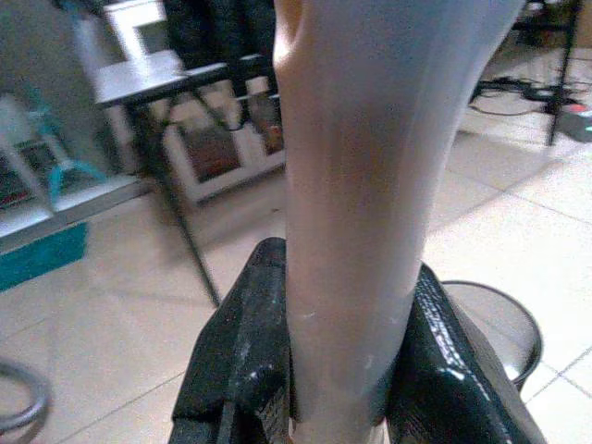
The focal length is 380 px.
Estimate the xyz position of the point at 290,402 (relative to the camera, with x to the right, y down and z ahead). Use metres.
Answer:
(-0.001, 0.030, 0.063)

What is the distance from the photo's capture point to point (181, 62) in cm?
84.0

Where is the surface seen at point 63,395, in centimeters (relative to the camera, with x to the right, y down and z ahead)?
(-60.6, 44.8, 97.9)

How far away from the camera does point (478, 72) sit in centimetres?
6.7

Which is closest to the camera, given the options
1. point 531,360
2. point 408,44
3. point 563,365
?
point 408,44

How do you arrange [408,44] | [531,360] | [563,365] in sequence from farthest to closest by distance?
[563,365], [531,360], [408,44]

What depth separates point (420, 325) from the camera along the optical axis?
0.216 ft

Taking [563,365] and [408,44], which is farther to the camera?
[563,365]

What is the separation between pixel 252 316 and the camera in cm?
6.3

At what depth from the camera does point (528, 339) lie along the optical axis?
0.593 meters

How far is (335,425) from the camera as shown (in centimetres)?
6.6

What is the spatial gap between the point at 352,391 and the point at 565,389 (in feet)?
2.933

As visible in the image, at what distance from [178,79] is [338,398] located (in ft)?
2.900

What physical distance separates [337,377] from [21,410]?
47.64 inches

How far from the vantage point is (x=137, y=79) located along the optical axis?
92.8 cm

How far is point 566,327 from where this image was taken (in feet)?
2.709

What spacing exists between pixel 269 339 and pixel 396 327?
0.020m

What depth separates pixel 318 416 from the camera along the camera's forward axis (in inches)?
2.55

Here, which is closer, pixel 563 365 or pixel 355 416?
pixel 355 416

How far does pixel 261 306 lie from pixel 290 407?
17 mm

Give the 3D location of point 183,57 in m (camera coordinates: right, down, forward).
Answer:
(-0.252, -0.365, 0.835)

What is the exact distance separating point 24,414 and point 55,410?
7.8 cm

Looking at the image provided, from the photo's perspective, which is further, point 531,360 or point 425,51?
point 531,360
